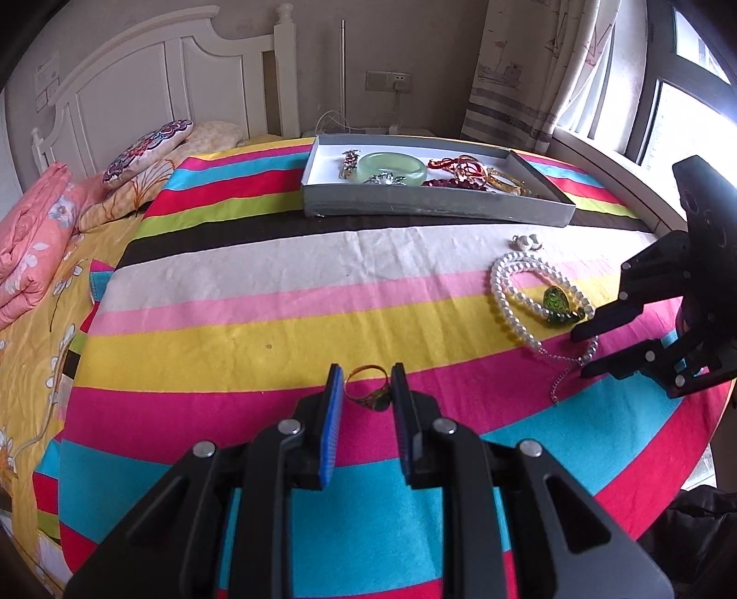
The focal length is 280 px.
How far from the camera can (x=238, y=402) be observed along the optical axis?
0.132 metres

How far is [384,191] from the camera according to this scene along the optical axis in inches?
8.86

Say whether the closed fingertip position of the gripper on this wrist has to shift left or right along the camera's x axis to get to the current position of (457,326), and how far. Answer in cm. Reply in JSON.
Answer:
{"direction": "right", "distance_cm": 5.5}

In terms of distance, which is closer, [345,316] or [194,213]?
[345,316]

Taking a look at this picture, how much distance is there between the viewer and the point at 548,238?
243mm

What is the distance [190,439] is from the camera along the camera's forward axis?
0.375ft

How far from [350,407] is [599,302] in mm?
225

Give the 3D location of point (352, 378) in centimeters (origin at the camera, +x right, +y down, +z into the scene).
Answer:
(-0.8, 3.9, 14.5)

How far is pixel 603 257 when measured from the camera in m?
0.233

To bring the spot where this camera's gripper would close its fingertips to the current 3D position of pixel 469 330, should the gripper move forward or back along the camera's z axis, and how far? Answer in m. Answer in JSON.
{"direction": "forward", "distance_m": 0.037}

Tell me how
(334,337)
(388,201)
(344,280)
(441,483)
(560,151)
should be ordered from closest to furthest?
1. (441,483)
2. (334,337)
3. (344,280)
4. (388,201)
5. (560,151)

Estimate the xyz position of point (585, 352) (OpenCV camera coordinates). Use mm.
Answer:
(154, 34, 155)

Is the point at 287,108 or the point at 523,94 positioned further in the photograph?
the point at 287,108

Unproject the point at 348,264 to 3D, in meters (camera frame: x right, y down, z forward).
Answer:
(-0.014, -0.028, 0.202)

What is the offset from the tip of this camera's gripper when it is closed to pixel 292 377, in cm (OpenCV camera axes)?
(-3.9, 0.4, 1.3)

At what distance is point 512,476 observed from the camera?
6.0 centimetres

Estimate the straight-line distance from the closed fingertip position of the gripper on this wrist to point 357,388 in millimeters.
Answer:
14

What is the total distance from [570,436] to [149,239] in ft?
1.277

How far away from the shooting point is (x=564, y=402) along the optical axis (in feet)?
0.433

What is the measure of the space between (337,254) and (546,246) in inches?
7.83

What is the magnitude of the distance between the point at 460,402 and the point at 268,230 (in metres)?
0.200

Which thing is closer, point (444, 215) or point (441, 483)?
point (441, 483)

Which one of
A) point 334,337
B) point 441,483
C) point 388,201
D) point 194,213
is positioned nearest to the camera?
point 441,483

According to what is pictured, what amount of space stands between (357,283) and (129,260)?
234mm

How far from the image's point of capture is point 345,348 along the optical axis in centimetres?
15.7

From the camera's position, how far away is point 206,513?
45 mm

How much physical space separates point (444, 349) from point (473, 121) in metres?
0.913
